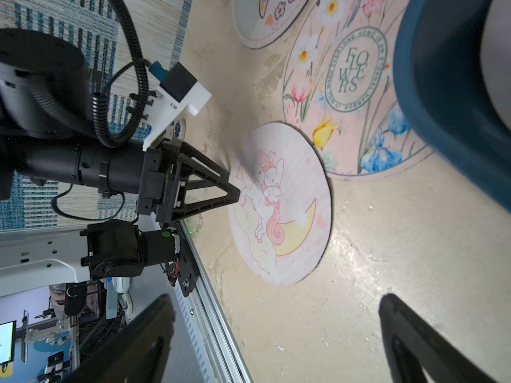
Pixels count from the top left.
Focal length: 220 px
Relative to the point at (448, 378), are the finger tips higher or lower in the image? higher
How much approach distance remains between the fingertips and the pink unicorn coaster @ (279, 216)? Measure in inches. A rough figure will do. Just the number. 6
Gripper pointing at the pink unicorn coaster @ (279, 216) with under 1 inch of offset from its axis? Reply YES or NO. NO
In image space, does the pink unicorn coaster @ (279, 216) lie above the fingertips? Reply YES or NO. YES
